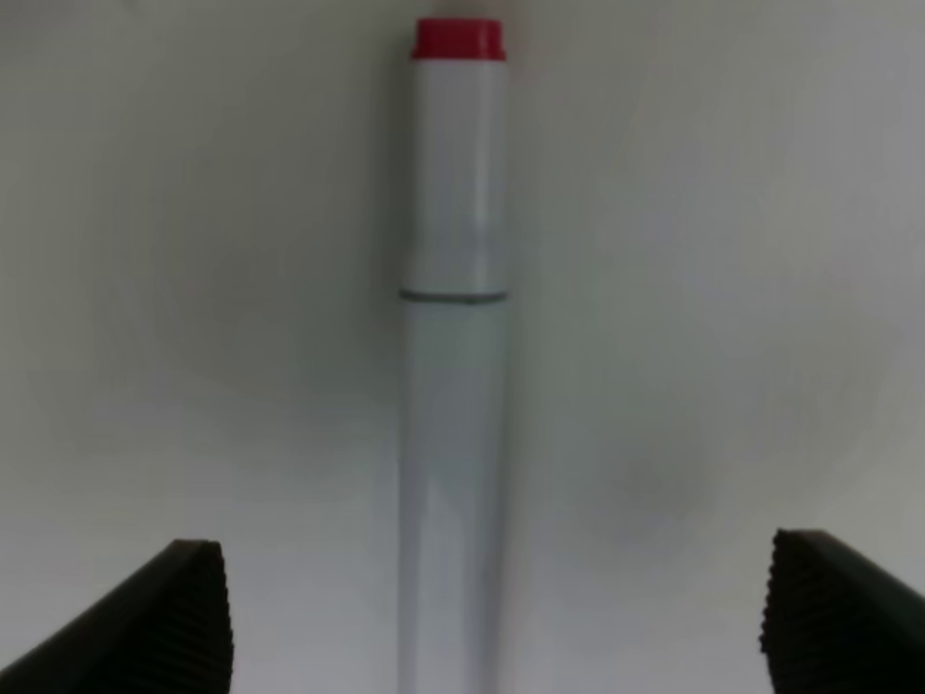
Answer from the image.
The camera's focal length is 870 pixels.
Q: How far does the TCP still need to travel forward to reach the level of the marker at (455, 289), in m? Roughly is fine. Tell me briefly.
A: Looks like 0.02 meters.
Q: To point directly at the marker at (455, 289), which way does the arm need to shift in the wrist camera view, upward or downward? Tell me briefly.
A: Up in the wrist-cam view.
